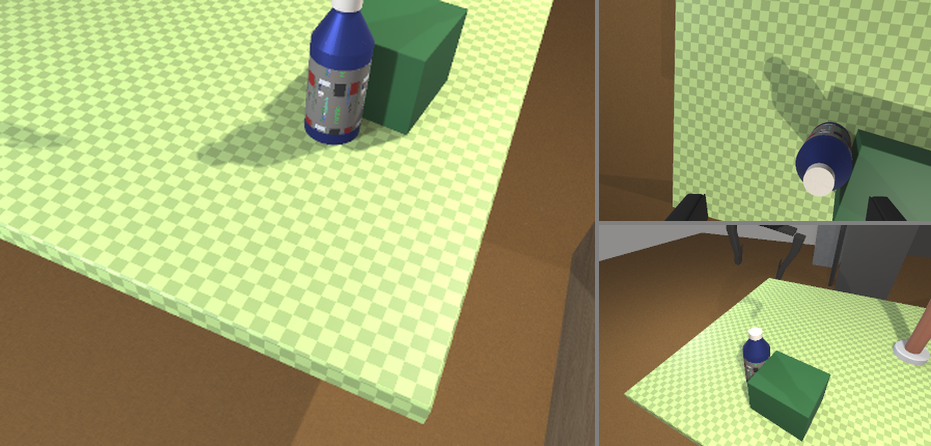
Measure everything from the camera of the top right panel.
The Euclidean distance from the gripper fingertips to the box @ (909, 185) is 21.7 cm.
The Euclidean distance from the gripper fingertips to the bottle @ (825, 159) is 14.4 cm.
